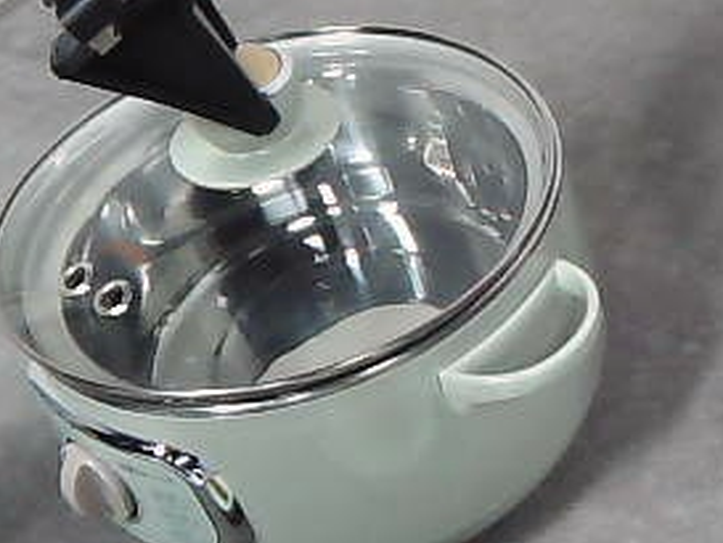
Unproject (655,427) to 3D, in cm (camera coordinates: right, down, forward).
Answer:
(13.7, 7.2, 54.4)

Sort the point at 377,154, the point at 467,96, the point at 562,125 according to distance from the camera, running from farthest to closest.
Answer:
the point at 562,125, the point at 377,154, the point at 467,96

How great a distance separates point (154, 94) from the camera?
46.7cm

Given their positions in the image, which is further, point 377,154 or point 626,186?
point 626,186

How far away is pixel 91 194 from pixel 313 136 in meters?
0.14

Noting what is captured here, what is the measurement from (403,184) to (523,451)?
0.17 m

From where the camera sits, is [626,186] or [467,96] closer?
[467,96]

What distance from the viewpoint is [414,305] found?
624mm

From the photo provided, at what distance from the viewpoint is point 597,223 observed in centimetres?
65.9

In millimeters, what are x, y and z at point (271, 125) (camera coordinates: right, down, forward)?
(-35, -57, 486)

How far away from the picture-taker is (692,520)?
502 mm

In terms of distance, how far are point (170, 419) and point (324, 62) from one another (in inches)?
8.52

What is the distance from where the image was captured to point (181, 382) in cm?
57.9

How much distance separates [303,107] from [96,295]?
13.5 centimetres

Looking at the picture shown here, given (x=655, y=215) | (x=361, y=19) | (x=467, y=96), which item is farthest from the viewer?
(x=361, y=19)

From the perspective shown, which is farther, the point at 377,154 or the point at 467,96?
the point at 377,154

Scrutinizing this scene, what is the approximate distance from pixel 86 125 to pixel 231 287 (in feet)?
0.34

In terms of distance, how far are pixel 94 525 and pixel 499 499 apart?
0.697 ft

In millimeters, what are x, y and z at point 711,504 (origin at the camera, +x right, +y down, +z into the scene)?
(152, 102, 505)

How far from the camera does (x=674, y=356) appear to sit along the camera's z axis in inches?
22.56

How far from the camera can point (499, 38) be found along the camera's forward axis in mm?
823

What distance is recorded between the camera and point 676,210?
64.9 cm

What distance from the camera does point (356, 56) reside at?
0.59 meters
